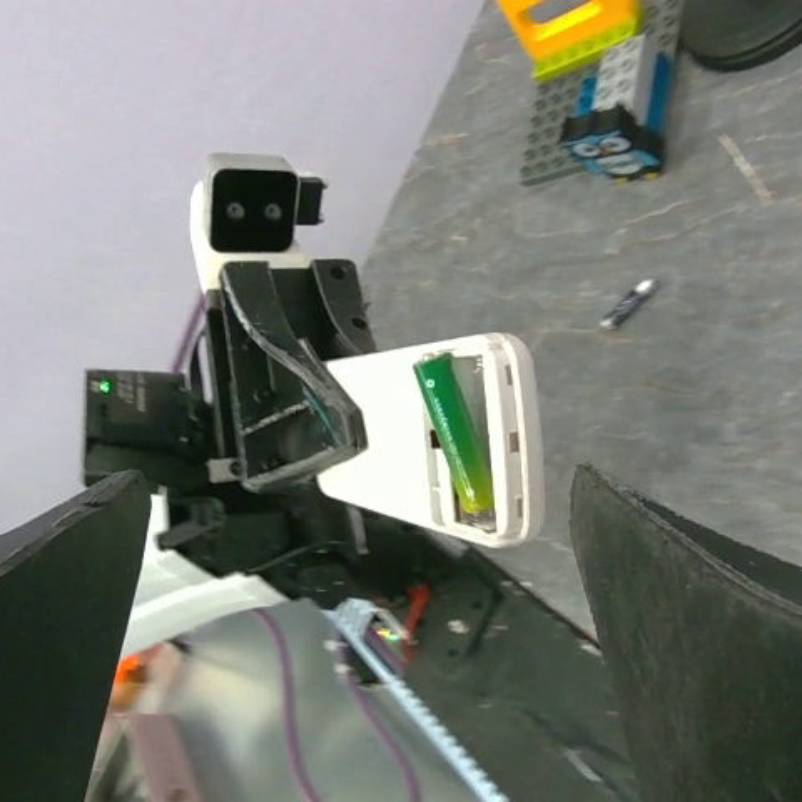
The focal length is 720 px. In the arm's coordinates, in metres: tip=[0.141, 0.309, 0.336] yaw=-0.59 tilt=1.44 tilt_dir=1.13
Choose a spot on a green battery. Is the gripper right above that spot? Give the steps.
Green battery: at (458, 435)
Spot straight below the gripper: (505, 533)
Error right in the picture: about -0.005 m
Error up in the picture: about 0.026 m
Picture right, in the arm's axes = (cos(yaw), sin(yaw)) = (cos(-0.59), sin(-0.59)) = (0.831, -0.556)
Picture up, in the arm's axes = (-sin(yaw), cos(yaw)) = (0.556, 0.831)
Move = error right * picture right + error up * picture up = -0.005 * (0.831, -0.556) + 0.026 * (0.556, 0.831) = (0.010, 0.024) m
Goal = tip + move = (0.141, 0.309) + (0.010, 0.024) = (0.151, 0.333) m
Distance to move = sqrt(0.010^2 + 0.024^2) = 0.026 m
Lined up (within 0.02 m)? 0.026 >= 0.02, so no
